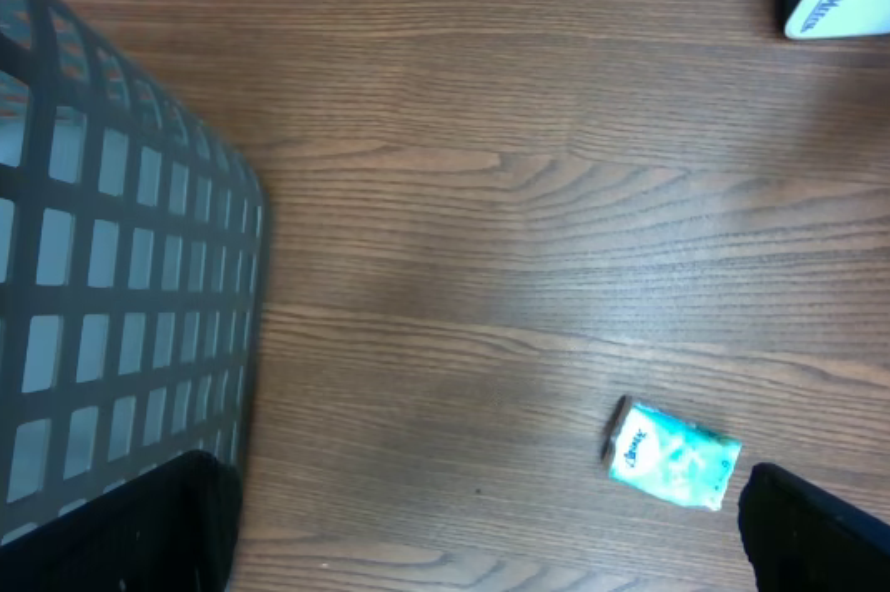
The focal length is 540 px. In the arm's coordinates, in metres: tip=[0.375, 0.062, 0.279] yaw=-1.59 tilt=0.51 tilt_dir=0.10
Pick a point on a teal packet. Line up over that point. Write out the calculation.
Teal packet: at (669, 458)
Spot straight below the gripper: (510, 365)
Error right in the image ≈ 0.101 m
Error up in the image ≈ -0.056 m
Image right, in the arm's axes = (cos(yaw), sin(yaw)) = (cos(-1.59), sin(-1.59)) = (-0.019, -1.000)
Image up, in the arm's axes = (-sin(yaw), cos(yaw)) = (1.000, -0.019)
Move = error right · image right + error up · image up = 0.101 · (-0.019, -1.000) + (-0.056) · (1.000, -0.019) = (-0.058, -0.100) m
New position = tip + move = (0.375, 0.062) + (-0.058, -0.100) = (0.317, -0.038) m
Length of the move = √((-0.058)² + (-0.100)²) = 0.116 m
Already lined up (within 0.02 m)? 0.116 ≥ 0.02, so no
